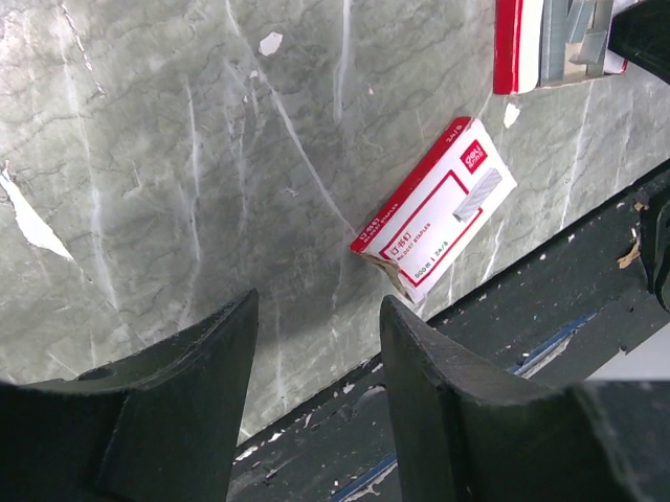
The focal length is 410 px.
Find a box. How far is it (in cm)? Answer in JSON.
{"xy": [459, 183], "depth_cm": 16.0}
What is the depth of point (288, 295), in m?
0.158
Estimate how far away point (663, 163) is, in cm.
23.3
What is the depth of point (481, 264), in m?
0.196
